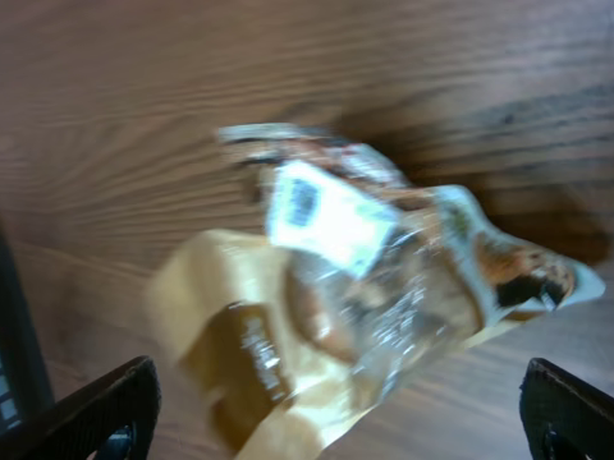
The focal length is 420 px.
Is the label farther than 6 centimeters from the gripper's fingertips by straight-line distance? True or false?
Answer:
true
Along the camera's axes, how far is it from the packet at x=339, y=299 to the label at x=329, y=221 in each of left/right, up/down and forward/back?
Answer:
0.4 centimeters left, 3.5 centimeters up and 1.5 centimeters back
